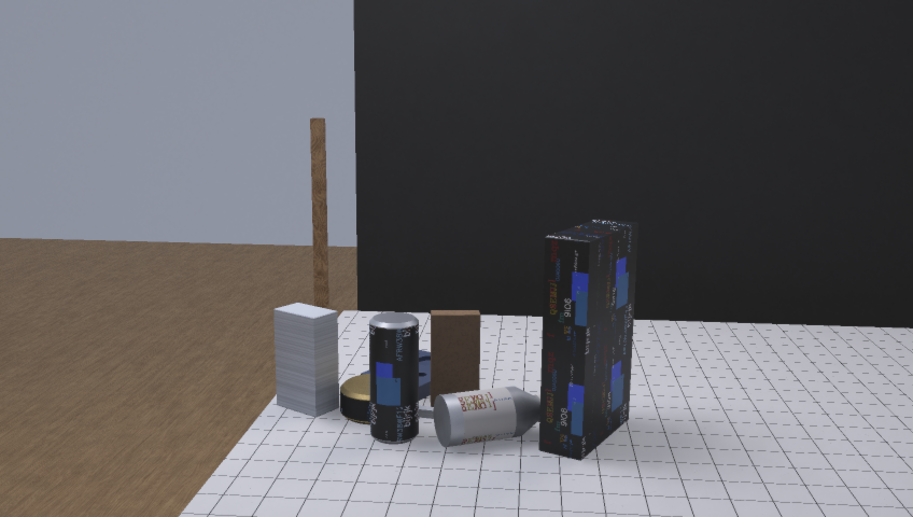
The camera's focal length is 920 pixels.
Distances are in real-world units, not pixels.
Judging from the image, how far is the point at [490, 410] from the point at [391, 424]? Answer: 10.6 cm
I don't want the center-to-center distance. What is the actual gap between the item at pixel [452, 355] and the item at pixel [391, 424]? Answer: 6.5 cm
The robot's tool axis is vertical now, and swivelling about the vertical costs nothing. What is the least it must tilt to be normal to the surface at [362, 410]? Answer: 90°
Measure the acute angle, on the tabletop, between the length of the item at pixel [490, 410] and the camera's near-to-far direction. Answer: 69°
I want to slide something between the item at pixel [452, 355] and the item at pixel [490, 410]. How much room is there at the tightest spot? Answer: 6.2 cm
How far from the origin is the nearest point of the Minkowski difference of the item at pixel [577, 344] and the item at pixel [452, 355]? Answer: 11.6 cm
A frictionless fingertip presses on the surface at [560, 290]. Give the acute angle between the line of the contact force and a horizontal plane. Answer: 0°
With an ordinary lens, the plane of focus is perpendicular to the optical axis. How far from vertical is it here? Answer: 12°
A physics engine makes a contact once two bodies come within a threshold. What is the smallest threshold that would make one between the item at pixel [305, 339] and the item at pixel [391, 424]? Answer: 7.9 cm
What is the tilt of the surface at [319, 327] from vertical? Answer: 0°
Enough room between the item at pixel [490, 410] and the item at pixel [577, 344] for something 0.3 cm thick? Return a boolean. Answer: True
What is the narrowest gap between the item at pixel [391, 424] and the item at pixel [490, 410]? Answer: 1.6 cm
